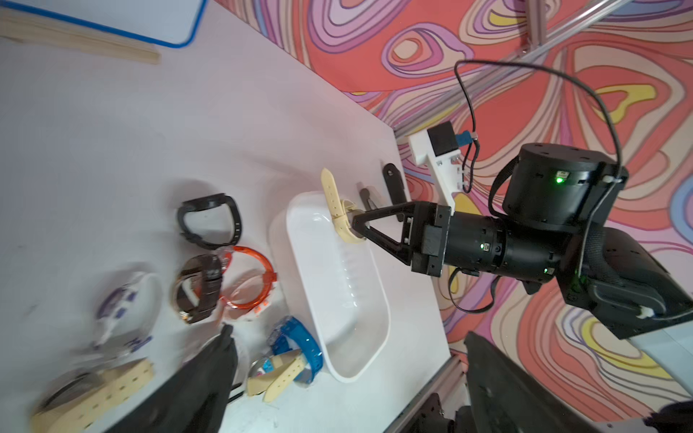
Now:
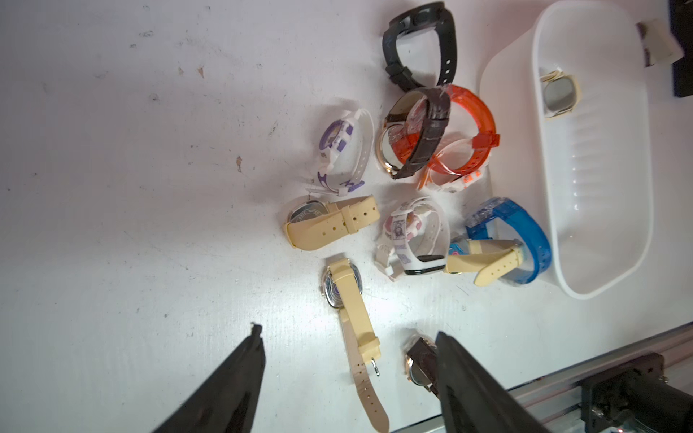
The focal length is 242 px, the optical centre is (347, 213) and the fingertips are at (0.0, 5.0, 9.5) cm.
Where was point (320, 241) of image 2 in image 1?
[78, 426]
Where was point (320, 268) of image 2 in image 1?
out of view
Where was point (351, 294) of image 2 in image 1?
out of view
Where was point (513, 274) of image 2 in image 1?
[304, 376]
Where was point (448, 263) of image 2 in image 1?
[249, 387]
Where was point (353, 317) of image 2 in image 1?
out of view
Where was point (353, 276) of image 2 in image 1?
out of view
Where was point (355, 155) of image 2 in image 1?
[146, 311]
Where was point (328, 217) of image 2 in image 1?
[88, 396]
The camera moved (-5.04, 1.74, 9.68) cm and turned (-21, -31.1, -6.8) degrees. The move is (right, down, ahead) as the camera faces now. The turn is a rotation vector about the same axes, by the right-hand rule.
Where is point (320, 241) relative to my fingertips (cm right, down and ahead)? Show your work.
In image 1: (78, 426)
Lens distortion: small, but non-square pixels can throw off triangulation
Depth ≈ 15.0 cm
Right of the camera = (x - centre x) × depth / focal length = (320 - 347) × 15.0 / 242 = -1.7 cm
Down from the camera = (y - centre y) × depth / focal length = (241 - 213) × 15.0 / 242 = 1.7 cm
Offset = (right, down, depth) - fingertips = (-1.7, 1.7, 15.0) - (0.0, 5.0, 9.5) = (-1.7, -3.3, 5.5) cm
Would the fingertips close on that exact spot? no
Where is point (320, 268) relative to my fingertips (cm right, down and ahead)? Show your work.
In image 1: out of view, so can't triangulate
Depth ≈ 20.3 cm
Right of the camera ≈ -2.3 cm
Down from the camera ≈ 4.4 cm
Offset = (right, down, depth) - fingertips = (-2.3, 4.4, 20.3) - (0.0, 5.0, 9.5) = (-2.3, -0.6, 10.8) cm
Would the fingertips close on that exact spot? no
